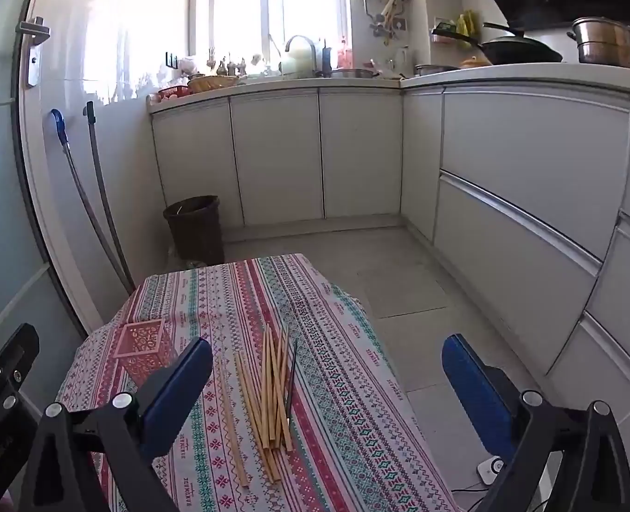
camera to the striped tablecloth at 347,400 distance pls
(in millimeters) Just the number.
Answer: 363
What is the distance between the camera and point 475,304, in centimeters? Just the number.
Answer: 88.9
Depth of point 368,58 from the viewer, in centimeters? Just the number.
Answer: 148.1
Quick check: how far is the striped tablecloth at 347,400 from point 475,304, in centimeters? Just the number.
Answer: 74.2
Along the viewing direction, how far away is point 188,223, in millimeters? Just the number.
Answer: 1070
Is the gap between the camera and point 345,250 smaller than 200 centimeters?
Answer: Yes
